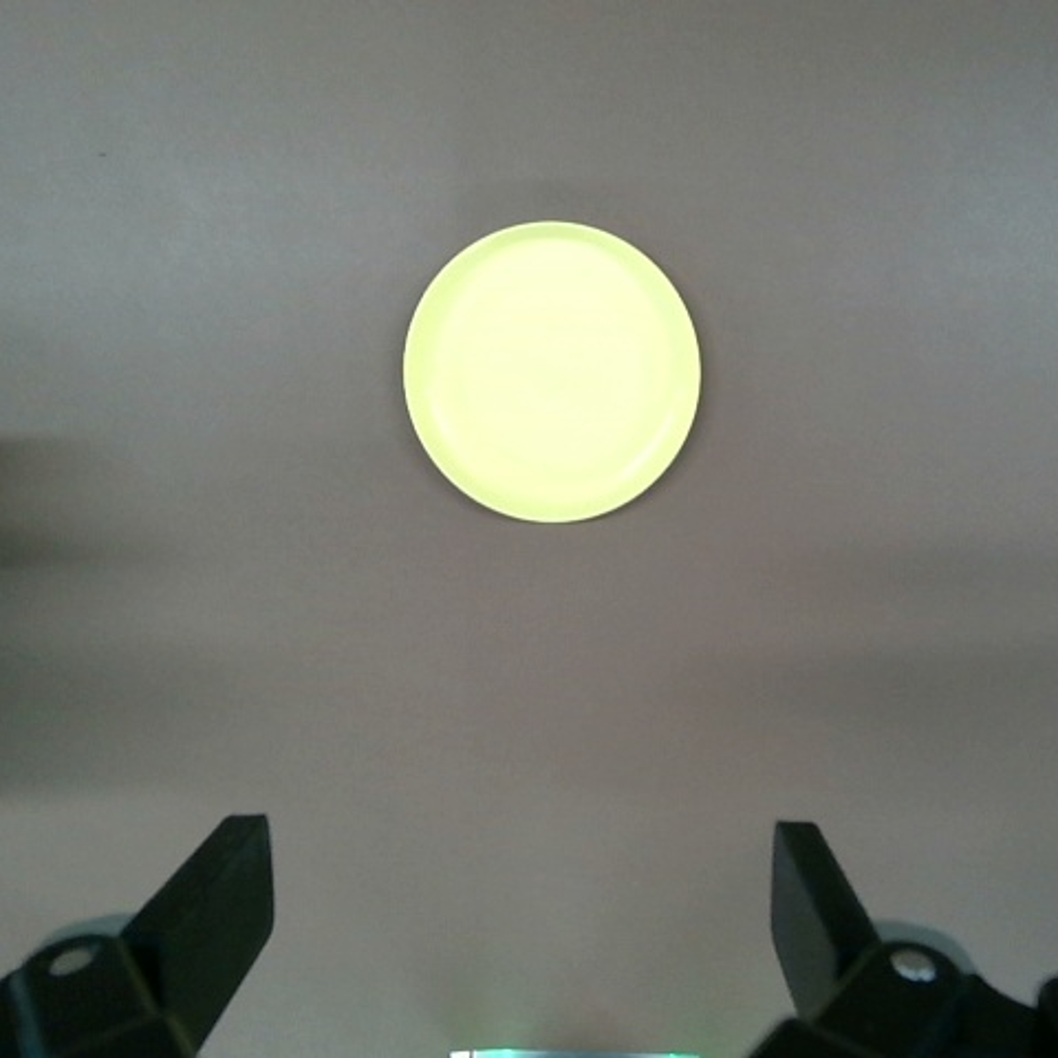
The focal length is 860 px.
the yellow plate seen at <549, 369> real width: 19 centimetres
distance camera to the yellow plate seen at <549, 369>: 54 centimetres
